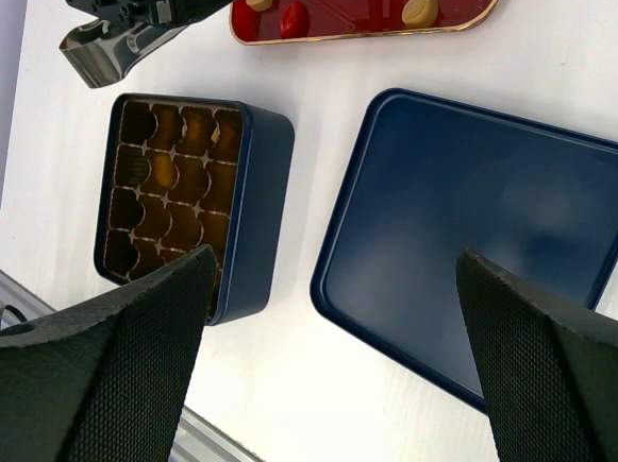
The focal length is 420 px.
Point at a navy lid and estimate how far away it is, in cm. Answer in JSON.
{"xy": [448, 177], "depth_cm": 29.1}
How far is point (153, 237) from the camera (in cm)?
38.9
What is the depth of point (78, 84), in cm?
54.8
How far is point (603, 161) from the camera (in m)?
0.244
